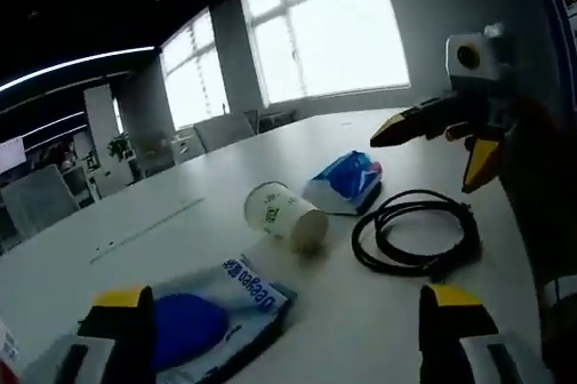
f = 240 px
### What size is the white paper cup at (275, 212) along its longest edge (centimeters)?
It comes to about 10.0 cm.

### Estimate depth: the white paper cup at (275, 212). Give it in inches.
10.2 in, roughly.

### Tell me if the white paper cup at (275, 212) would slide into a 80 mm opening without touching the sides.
Yes

